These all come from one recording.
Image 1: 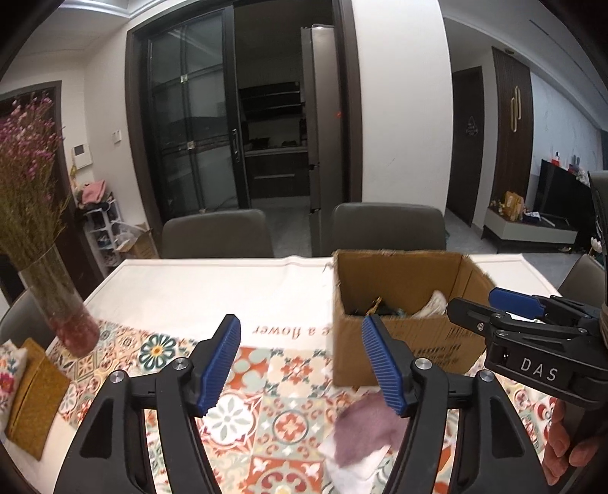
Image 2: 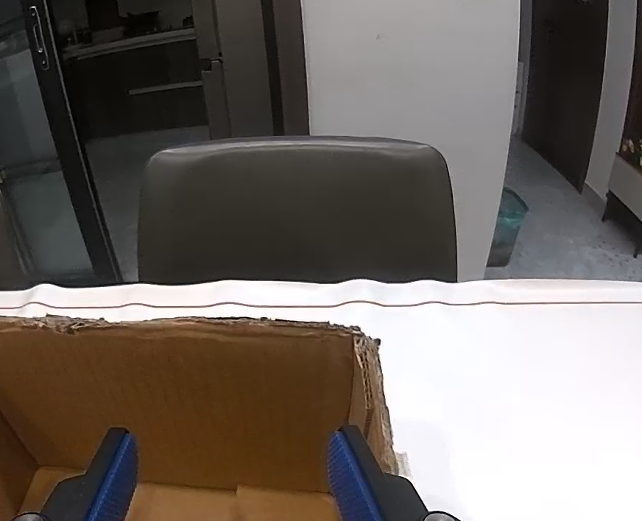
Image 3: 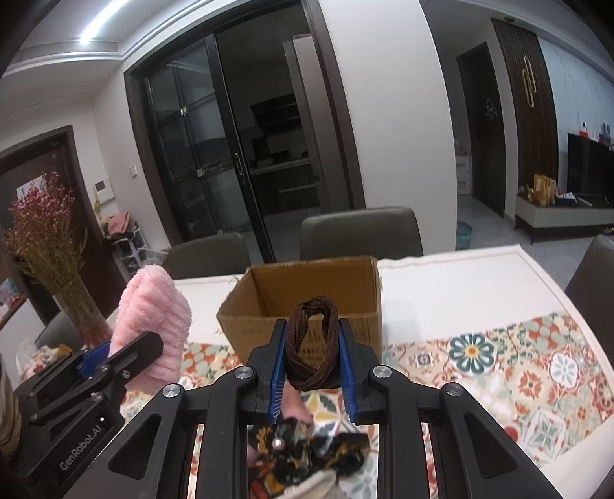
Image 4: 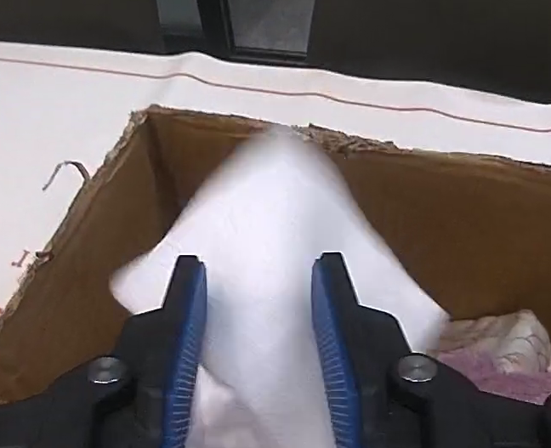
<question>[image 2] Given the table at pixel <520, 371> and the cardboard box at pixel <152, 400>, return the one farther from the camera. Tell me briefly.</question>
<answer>The table sits farther back.</answer>
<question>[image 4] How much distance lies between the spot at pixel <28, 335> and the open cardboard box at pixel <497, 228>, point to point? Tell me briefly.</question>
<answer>Around 0.188 metres.</answer>
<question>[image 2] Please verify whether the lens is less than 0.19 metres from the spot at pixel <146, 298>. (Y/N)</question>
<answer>N</answer>
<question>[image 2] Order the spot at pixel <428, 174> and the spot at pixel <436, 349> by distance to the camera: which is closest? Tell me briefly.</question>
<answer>The closer one is the spot at pixel <436, 349>.</answer>
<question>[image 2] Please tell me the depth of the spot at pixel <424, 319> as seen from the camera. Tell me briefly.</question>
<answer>It's roughly 0.423 metres from the lens.</answer>
